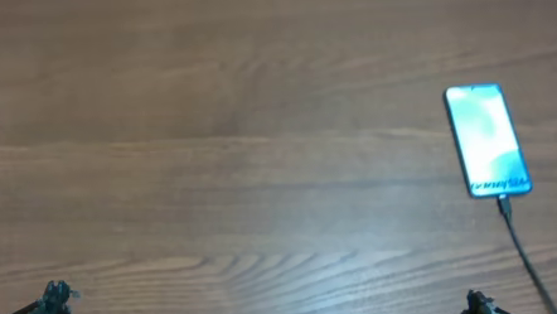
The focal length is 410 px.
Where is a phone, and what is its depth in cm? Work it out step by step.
Location: (492, 159)
Edge pixels: (458, 148), (514, 133)
Size in pixels = sqrt((514 - 458)**2 + (148 - 133)**2) = 58 px
Real size ~ 7.8 cm
Depth = focal length * real size / size in pixels = 410 * 7.8 / 58 = 55.1 cm
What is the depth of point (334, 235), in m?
0.499
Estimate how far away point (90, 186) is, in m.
0.541
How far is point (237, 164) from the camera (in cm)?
54.2
